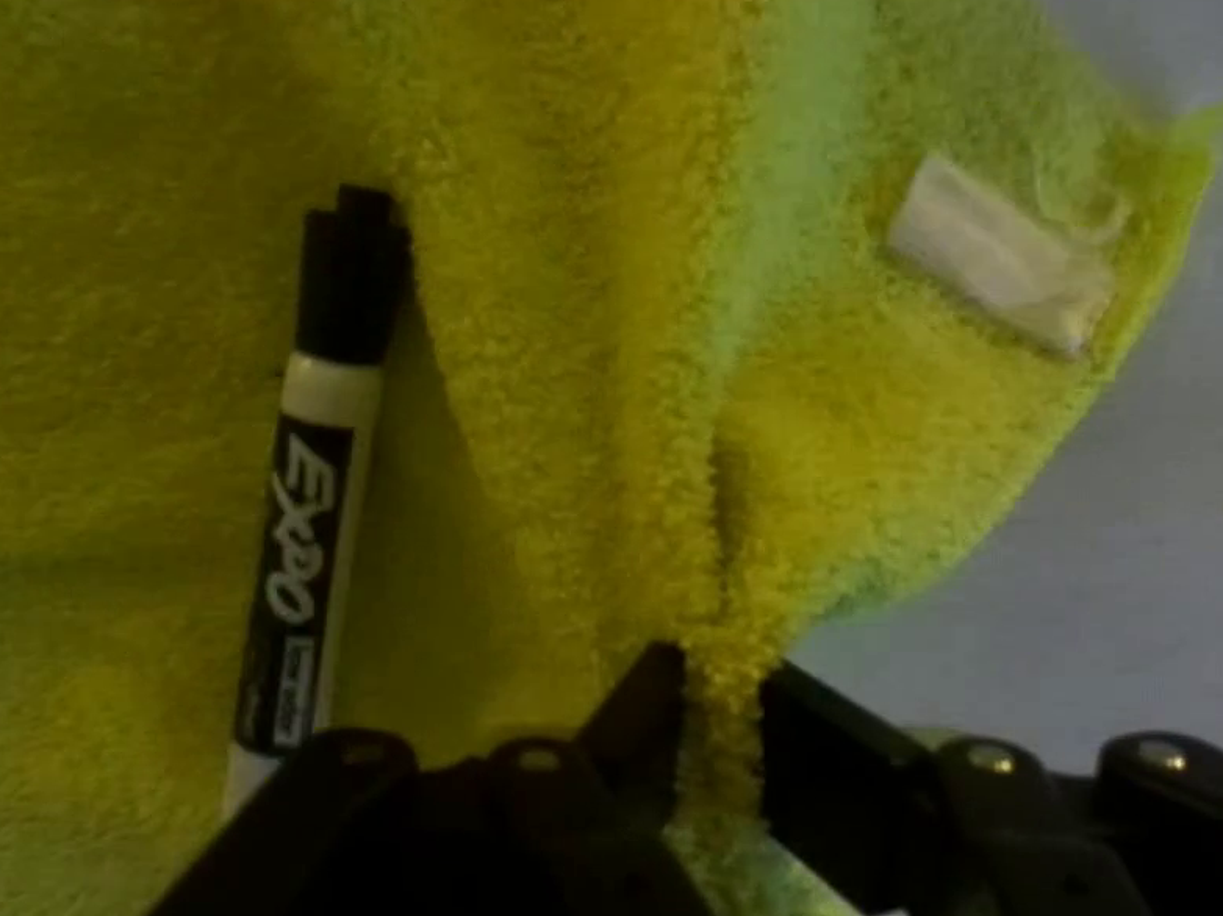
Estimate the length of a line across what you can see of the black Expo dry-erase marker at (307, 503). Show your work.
True size ≈ 1.7 cm
Edges: (266, 497), (360, 511)
Size in the image = √((360 − 266)² + (511 − 497)²) = 95 px
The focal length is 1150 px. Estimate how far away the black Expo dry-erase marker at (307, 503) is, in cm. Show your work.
Depth = focal length × true size / size in the image = 1150 × 1.7 / 95 = 20.6 cm
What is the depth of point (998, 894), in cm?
9.5
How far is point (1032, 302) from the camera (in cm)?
19.5
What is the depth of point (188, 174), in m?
0.205
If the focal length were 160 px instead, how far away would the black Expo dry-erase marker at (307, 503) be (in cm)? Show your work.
Depth = focal length × true size / size in the image = 160 × 1.7 / 95 = 2.9 cm
